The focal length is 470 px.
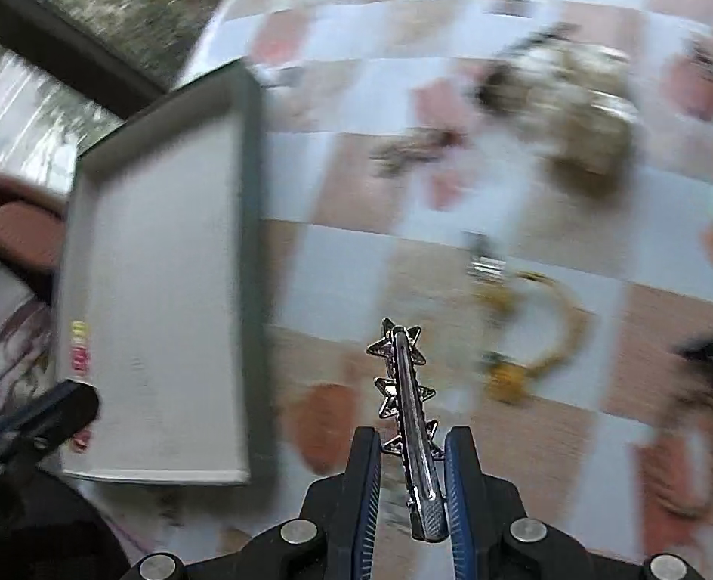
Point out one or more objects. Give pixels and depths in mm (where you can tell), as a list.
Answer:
- tray (158, 295): 330 mm
- cream dotted bow (588, 121): 191 mm
- yellow cord bracelet (535, 333)

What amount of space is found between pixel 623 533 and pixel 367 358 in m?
0.16

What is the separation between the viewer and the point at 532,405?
0.21 metres

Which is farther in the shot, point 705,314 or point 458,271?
point 458,271

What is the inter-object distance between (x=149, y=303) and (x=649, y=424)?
1.108 ft

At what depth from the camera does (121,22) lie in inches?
121.08

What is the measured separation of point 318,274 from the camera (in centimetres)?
27.9

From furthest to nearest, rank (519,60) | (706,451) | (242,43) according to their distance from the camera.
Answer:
1. (242,43)
2. (519,60)
3. (706,451)

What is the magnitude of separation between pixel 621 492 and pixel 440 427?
98 millimetres

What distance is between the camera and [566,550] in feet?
0.20

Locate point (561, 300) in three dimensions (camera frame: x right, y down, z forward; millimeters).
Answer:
(102, 4, 215)

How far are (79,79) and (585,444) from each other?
87.4cm

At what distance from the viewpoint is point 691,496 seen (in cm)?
16.2

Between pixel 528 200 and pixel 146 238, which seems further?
pixel 146 238

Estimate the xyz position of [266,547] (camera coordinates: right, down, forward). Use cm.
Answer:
(-1.7, 4.3, 7.0)

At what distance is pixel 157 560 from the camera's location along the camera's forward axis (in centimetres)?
6.4

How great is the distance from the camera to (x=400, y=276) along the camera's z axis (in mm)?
256

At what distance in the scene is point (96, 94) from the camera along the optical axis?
69.1 cm
